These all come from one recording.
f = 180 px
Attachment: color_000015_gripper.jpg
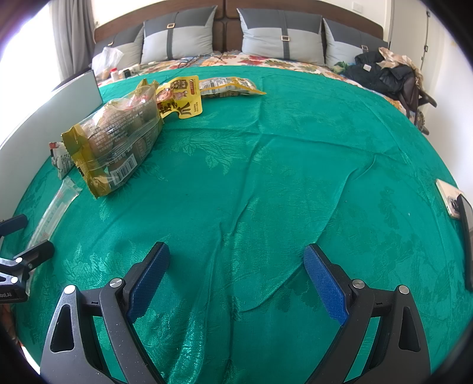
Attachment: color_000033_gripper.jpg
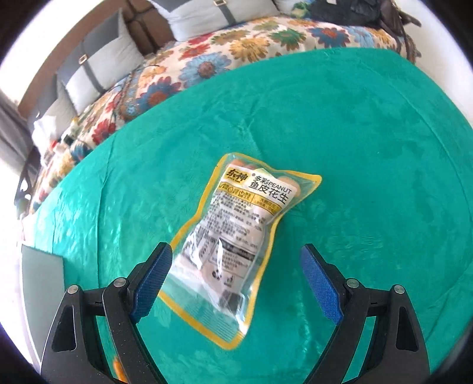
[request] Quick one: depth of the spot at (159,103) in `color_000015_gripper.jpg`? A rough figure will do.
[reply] I'd estimate 8 inches.
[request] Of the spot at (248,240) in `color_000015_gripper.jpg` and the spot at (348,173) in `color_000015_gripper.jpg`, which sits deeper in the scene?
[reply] The spot at (348,173) in `color_000015_gripper.jpg`, it's more distant.
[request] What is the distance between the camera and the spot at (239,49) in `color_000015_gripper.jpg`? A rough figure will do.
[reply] It's roughly 38 inches from the lens.
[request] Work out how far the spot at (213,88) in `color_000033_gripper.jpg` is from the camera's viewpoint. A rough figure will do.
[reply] 9 inches, roughly.
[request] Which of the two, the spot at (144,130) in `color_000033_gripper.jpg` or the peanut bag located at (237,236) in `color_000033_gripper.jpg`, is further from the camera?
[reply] The farther one is the spot at (144,130) in `color_000033_gripper.jpg`.
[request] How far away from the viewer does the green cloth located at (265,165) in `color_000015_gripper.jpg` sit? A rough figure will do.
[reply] Its depth is about 6 inches.
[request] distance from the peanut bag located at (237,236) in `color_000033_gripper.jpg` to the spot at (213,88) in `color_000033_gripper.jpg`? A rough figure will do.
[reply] They're about 9 inches apart.
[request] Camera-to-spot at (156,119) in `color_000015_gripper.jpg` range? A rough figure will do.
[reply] Around 7 inches.
